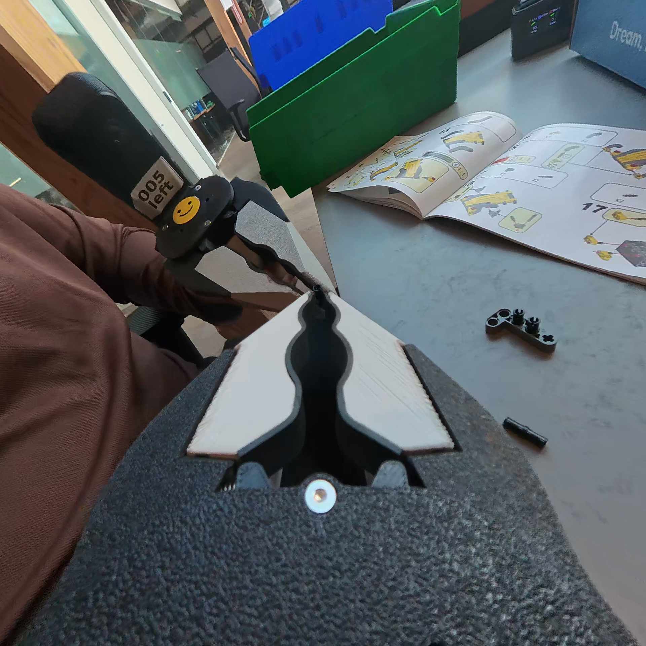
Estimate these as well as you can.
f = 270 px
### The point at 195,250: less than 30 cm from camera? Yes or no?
yes

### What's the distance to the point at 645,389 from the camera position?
The depth is 11 cm.

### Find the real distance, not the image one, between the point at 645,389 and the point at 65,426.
I get 33 cm.

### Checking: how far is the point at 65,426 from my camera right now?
Somewhere near 19 cm.

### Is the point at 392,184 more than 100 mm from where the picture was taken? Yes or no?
yes

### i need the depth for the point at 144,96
It's about 344 cm away.

